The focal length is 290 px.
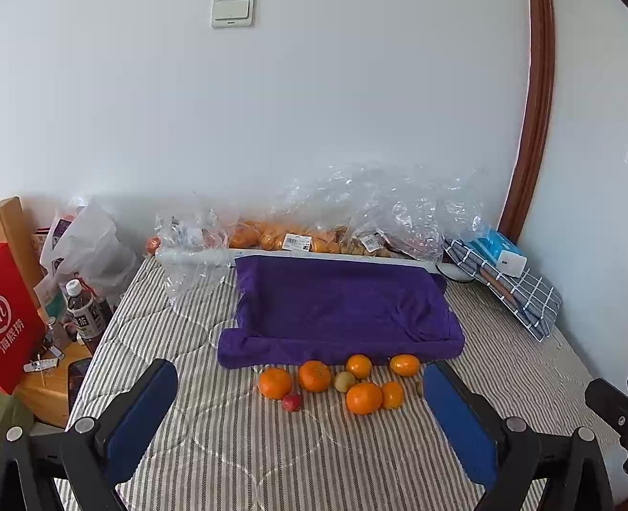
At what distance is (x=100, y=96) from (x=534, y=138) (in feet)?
3.676

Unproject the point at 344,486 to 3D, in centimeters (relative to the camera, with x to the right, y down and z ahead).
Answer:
(3.5, 23.7, 23.4)

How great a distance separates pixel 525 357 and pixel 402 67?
64.8 centimetres

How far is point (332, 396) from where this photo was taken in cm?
33.8

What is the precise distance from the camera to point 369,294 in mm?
513

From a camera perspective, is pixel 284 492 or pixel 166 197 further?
pixel 166 197

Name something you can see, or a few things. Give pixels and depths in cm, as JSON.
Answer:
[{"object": "small red fruit", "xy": [291, 402], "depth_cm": 30.7}, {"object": "purple towel", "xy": [339, 309], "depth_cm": 47.5}, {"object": "striped tablecloth", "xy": [258, 472], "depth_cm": 24.0}]

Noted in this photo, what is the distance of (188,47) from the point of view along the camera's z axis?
0.466m

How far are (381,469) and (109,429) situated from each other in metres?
0.300

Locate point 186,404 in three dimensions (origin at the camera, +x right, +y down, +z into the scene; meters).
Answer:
(-0.154, 0.178, 0.298)

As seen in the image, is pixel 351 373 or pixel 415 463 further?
pixel 351 373

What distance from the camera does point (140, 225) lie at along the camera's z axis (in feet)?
2.109

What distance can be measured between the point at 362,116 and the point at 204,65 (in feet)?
1.183

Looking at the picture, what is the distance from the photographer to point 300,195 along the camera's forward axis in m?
0.637

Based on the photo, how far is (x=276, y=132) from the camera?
59.2cm

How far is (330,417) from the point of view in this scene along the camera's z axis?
0.311m

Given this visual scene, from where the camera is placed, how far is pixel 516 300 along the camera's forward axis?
1.596 ft

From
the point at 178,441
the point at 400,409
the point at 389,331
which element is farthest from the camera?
the point at 389,331
